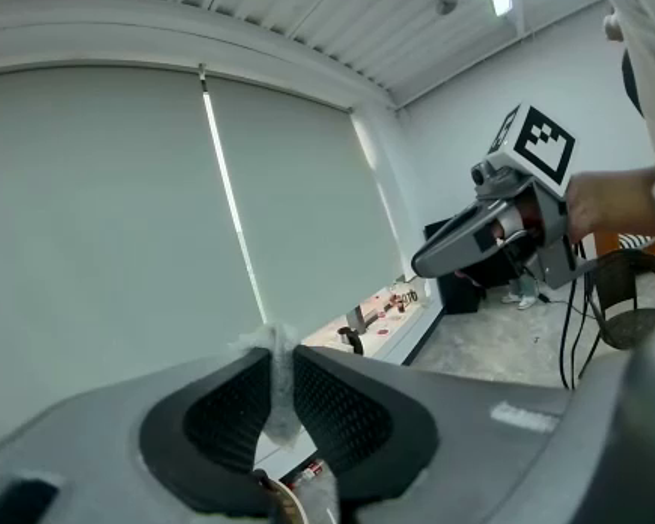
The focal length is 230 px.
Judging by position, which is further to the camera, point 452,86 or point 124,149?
point 452,86

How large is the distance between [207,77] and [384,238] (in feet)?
7.031

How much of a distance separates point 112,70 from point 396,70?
305.5cm

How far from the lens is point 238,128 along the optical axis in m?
1.291

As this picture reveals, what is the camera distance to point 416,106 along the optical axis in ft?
9.429

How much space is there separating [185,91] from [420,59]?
286.7 cm

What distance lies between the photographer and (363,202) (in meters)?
2.215

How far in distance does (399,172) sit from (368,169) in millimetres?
391

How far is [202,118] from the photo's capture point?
1101 mm

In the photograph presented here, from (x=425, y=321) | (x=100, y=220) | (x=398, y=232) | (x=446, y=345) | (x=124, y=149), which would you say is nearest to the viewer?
(x=100, y=220)

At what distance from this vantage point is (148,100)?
0.852m

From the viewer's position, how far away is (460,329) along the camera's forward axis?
2.295 metres

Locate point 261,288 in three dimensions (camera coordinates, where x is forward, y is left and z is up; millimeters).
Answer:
(1257, 372, -156)

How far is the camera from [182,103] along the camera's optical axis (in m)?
1.010

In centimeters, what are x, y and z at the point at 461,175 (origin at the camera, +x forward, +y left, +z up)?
(279.8, -181.4, 108.9)

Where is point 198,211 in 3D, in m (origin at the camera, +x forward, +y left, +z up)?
(1.043, 0.674, 0.262)

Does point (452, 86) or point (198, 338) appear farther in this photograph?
point (452, 86)

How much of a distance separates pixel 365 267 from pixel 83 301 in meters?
1.948

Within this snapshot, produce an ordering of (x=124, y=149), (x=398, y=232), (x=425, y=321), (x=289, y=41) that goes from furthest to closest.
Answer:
(x=398, y=232) > (x=425, y=321) > (x=289, y=41) > (x=124, y=149)

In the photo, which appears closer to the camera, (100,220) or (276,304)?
(100,220)

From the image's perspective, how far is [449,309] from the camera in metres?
2.684

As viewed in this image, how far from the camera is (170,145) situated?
0.953 metres

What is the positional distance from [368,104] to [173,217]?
254.1cm
